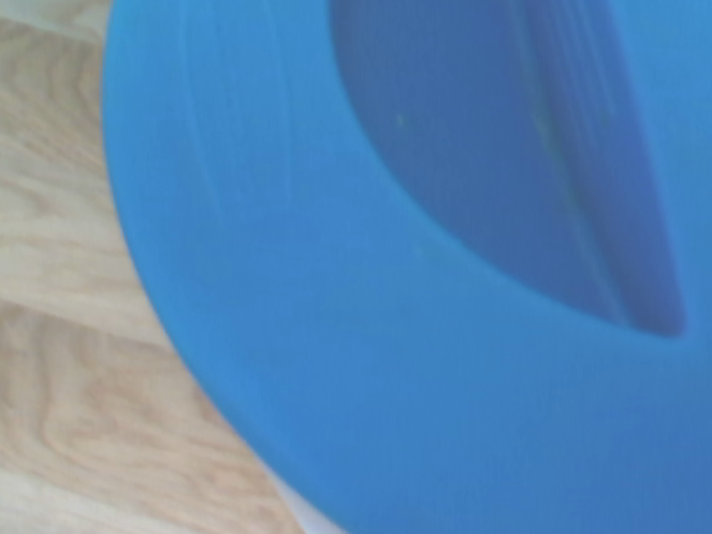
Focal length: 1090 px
The camera's distance to point x=13, y=114 is greater than its distance to point x=74, y=473 by 58 mm.
The estimated depth of point x=72, y=455 from the camera is 350 mm.
From the camera's viewpoint, the closer of point x=92, y=457 and point x=92, y=97 is point x=92, y=457.
The straight-line distance between point x=27, y=369 and point x=13, y=114 is 101 mm.
